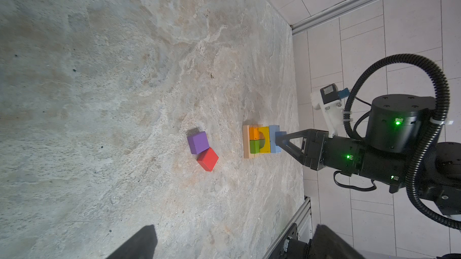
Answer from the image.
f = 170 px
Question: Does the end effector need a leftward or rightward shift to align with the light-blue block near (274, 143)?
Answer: right

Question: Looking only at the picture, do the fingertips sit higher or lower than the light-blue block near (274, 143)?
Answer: Lower

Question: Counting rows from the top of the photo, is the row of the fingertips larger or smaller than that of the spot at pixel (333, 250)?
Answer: Smaller

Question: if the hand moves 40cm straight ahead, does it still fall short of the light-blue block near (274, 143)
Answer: No

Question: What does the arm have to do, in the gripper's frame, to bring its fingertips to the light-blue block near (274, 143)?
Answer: Right 9.4cm, down 10.1cm, forward 27.9cm

